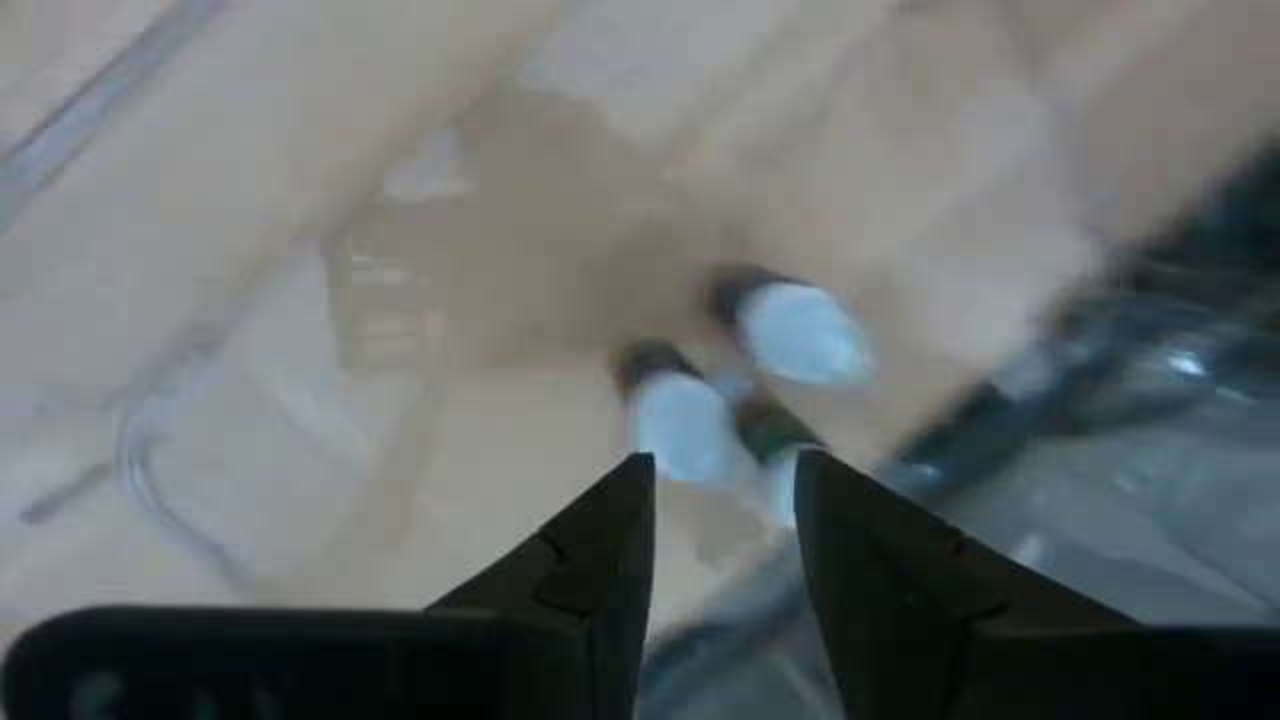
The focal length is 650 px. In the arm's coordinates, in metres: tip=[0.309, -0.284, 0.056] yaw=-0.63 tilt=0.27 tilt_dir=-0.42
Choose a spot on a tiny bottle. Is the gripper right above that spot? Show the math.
Tiny bottle: pixel (797, 333)
Spot straight below the gripper: (661, 423)
Offset right in the picture: about 0.026 m
Offset up in the picture: about 0.019 m
Picture right, in the arm's axes = (cos(yaw), sin(yaw)) = (cos(-0.63), sin(-0.63)) = (0.808, -0.589)
Picture up, in the arm's axes = (-sin(yaw), cos(yaw)) = (0.589, 0.808)
Move = offset right * picture right + offset up * picture up = 0.026 * (0.808, -0.589) + 0.019 * (0.589, 0.808) = (0.032, 0.000) m
Target = tip + move = (0.309, -0.284) + (0.032, 0.000) = (0.341, -0.284) m
Length of the move = sqrt(0.032^2 + 0.000^2) = 0.032 m
Lined up (within 0.02 m)? 0.032 >= 0.02, so no
